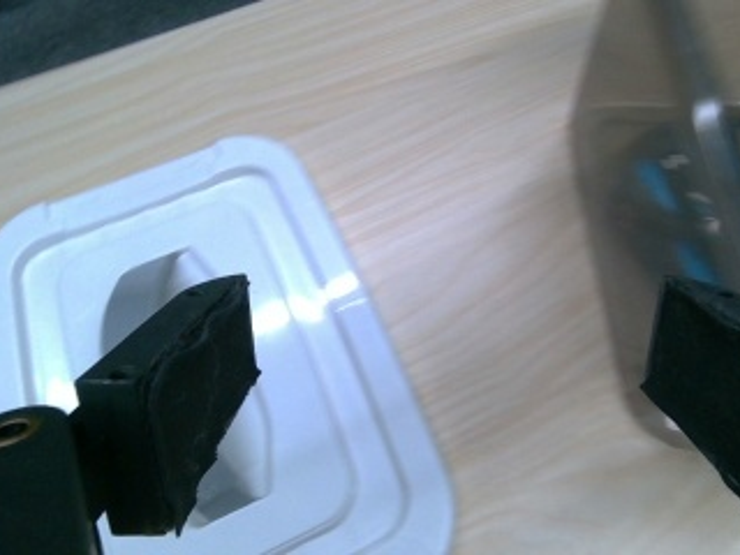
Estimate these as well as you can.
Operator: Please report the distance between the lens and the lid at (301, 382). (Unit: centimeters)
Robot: 23.6
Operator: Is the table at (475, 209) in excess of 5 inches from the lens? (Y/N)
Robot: Y.
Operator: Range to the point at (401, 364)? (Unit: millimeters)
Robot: 237
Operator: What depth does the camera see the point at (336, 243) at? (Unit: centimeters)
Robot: 26.1
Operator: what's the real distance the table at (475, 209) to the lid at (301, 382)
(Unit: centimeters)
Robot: 12.7
